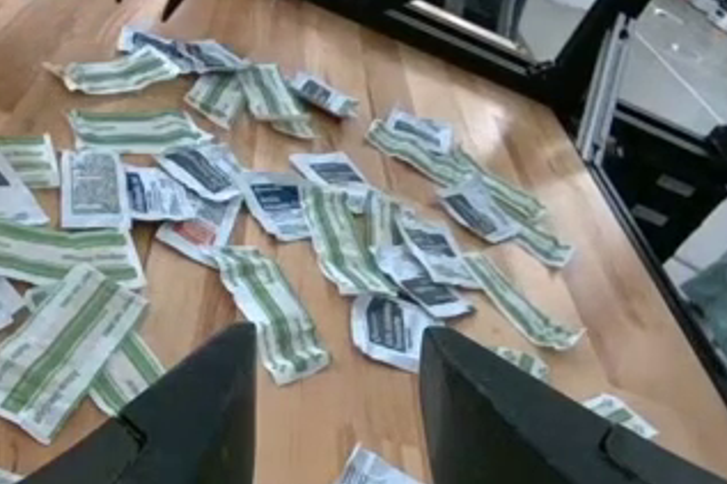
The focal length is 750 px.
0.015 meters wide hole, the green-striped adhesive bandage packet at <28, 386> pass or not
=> no
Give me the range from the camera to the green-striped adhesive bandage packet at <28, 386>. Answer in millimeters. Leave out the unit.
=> 267
